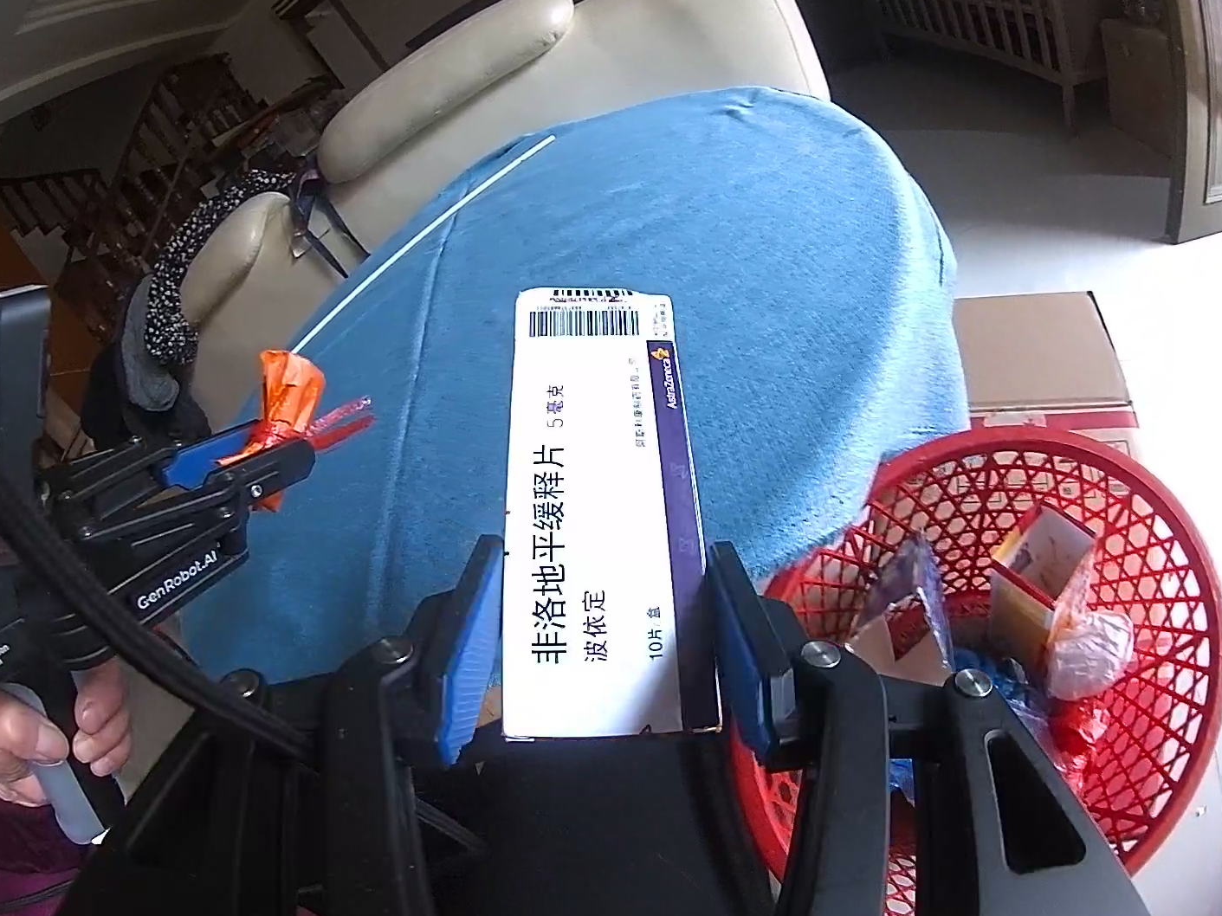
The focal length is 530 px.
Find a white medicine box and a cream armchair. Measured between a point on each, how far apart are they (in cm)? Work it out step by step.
White medicine box: at (600, 510), depth ≈ 11.8 cm
Cream armchair: at (591, 51), depth ≈ 71.2 cm
Offset across the image ≈ 59.3 cm
Depth offset = 71.2 − 11.8 = 59.4 cm
Total distance = √(offset across the image² + depth offset²) = √(59.3² + 59.4²) = 83.9 cm
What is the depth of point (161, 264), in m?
0.841
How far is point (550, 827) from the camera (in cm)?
17.6
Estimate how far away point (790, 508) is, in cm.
19.3
